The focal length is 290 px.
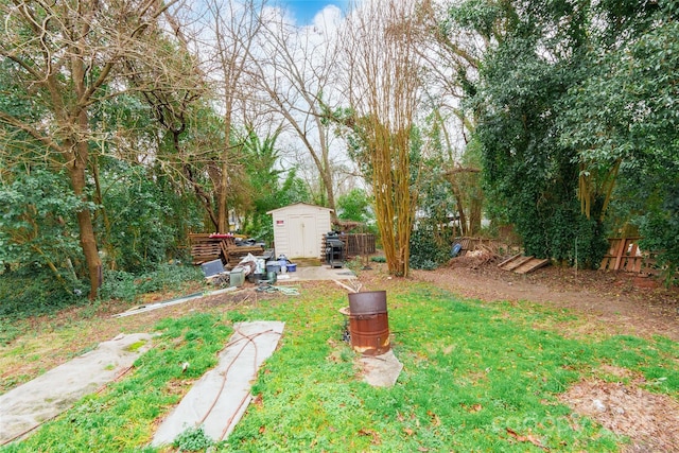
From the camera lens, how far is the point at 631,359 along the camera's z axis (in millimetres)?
3371

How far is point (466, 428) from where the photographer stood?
2.34m

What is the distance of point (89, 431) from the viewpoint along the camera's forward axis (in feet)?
7.57

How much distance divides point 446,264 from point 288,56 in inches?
428

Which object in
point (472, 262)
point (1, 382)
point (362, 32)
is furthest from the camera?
point (472, 262)

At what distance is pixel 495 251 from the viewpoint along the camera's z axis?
10719 mm

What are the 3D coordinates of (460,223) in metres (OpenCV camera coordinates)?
(5.36, -0.14, 12.98)

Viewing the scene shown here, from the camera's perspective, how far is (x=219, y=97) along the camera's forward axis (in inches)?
273

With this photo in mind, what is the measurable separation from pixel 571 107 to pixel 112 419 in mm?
8664

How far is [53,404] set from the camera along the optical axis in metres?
2.65

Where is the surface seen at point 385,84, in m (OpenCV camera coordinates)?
(1.10, -3.38, 7.00)

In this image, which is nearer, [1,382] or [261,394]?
[261,394]

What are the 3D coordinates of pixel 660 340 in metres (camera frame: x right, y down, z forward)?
(4.30, 1.52, 3.95)

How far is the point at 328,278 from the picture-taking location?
8.39m

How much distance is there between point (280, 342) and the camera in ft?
12.8

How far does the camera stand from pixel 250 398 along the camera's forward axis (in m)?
2.68

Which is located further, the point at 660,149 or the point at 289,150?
the point at 289,150

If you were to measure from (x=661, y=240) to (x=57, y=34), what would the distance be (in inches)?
462

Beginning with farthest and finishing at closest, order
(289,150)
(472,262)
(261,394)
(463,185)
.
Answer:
(289,150)
(463,185)
(472,262)
(261,394)

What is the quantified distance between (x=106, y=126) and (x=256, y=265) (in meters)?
4.92

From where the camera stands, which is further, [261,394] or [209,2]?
[209,2]

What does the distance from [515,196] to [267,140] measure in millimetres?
12264

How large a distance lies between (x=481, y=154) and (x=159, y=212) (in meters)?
10.6
